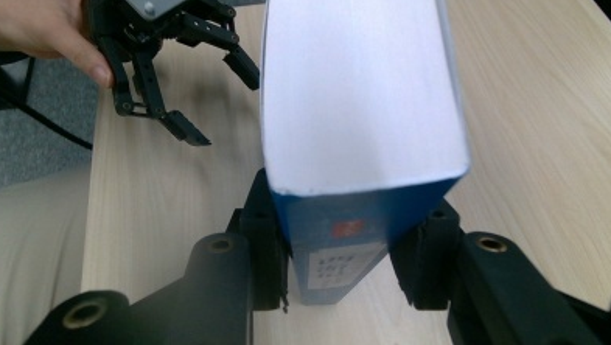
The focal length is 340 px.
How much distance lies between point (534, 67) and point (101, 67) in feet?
1.40

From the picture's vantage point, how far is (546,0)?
42.2 centimetres

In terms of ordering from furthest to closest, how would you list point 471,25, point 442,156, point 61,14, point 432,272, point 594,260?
1. point 471,25
2. point 594,260
3. point 61,14
4. point 432,272
5. point 442,156

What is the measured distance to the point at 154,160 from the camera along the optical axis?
31.8 centimetres

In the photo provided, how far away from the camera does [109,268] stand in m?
0.28

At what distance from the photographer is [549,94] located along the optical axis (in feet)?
1.18

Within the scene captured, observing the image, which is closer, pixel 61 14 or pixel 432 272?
pixel 432 272

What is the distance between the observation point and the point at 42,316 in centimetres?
33.9

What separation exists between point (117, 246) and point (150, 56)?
0.16 metres

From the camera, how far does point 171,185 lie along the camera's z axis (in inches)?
12.10

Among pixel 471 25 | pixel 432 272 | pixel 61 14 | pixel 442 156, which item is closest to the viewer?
pixel 442 156

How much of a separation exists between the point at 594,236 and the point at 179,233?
36.2cm

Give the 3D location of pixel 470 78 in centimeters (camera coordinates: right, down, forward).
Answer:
(18.0, -10.3, 36.6)

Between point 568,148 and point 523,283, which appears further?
point 568,148

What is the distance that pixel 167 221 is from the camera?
29.3 cm

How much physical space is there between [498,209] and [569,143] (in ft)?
0.37

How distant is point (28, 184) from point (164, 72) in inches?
7.45

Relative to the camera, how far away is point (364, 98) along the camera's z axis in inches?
2.26

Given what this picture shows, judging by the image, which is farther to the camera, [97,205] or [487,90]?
[487,90]

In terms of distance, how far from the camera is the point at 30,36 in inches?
9.53

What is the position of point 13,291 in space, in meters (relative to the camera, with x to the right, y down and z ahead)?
(-0.281, 0.114, 0.325)

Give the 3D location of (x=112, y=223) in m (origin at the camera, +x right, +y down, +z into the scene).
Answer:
(-0.167, 0.044, 0.292)

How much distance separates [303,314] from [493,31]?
382 mm
